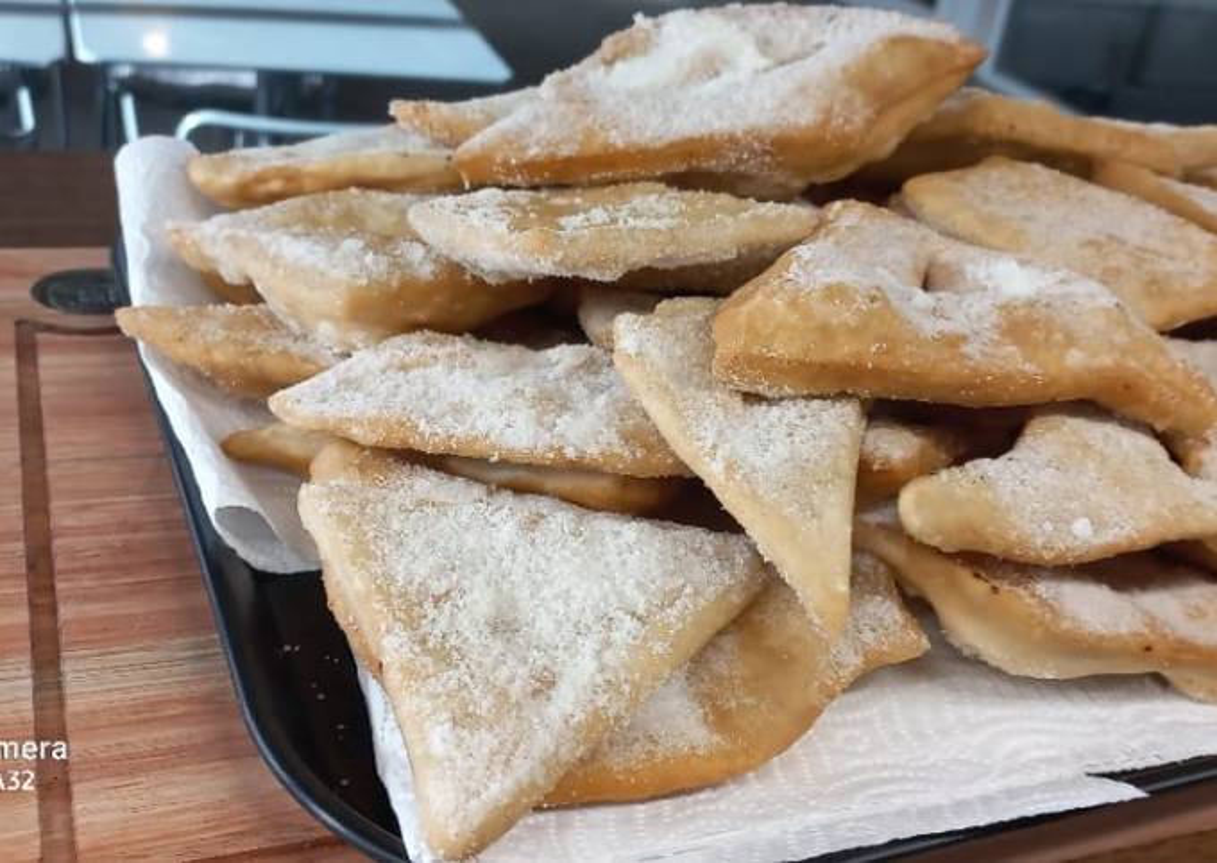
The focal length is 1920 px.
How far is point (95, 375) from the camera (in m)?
0.423
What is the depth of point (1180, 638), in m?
0.329
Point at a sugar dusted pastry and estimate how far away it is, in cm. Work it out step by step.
Position in the image: (510, 627)
Edges: (328, 595), (689, 656)
Size in the image = sqrt((689 - 328)^2 + (656 - 595)^2) = 366 px
Physical size ≈ 6.0 cm
Distance from the camera = focal length * physical size / size in the image = 1920 * 6.0 / 366 = 31.5 cm
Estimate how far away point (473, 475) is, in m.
0.347
